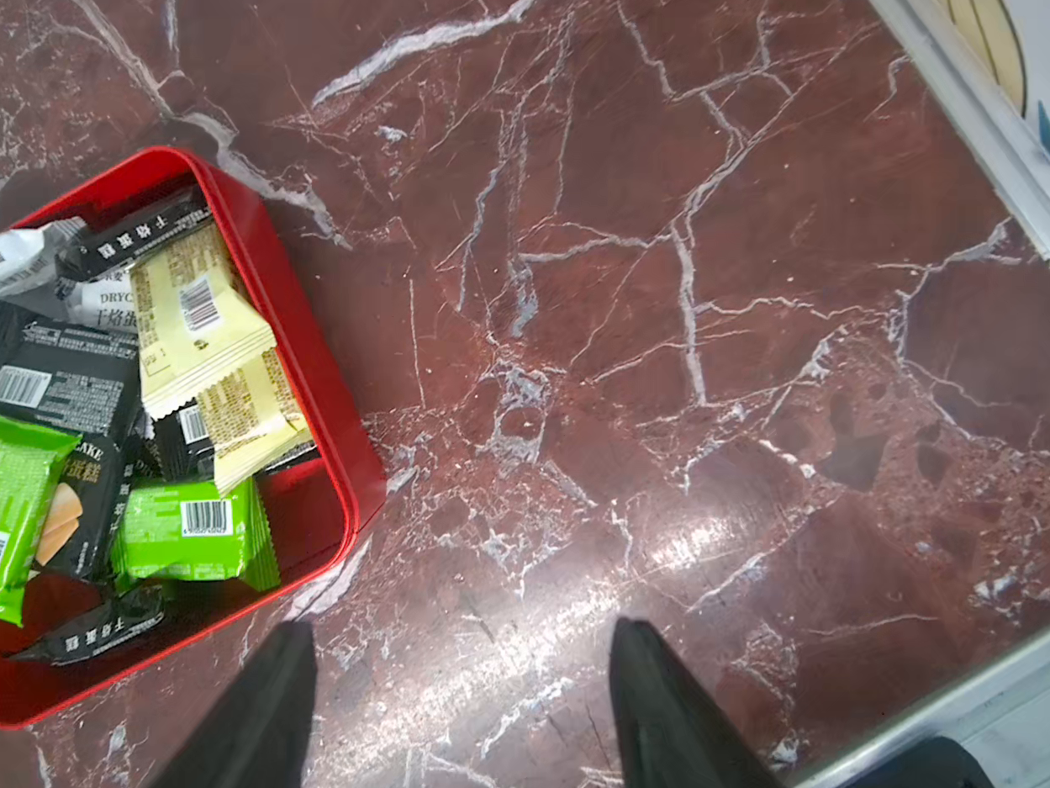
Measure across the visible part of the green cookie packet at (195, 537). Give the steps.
Actual size ≈ 7.3 cm
Opposite edges: (116, 541), (270, 534)
Size in the image = √((270 − 116)² + (541 − 534)²) = 154 px
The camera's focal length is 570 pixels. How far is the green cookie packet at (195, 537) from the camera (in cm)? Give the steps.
Depth = focal length × actual size / size in the image = 570 × 7.3 / 154 = 27.0 cm
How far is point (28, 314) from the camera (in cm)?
26.9
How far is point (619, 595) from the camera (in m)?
0.275
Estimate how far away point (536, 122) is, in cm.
28.7
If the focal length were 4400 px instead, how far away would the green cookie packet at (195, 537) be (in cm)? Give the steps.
Depth = focal length × actual size / size in the image = 4400 × 7.3 / 154 = 208.6 cm
